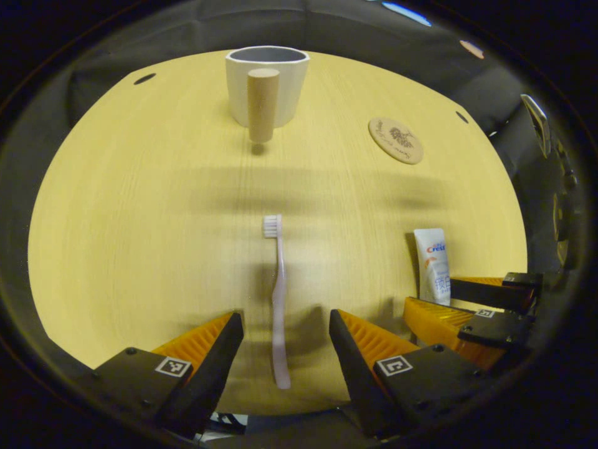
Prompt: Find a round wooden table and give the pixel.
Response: (x=144, y=206)

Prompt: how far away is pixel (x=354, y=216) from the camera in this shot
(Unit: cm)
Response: 19cm

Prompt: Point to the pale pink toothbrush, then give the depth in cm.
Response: (x=278, y=299), 15cm

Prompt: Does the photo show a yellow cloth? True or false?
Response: false

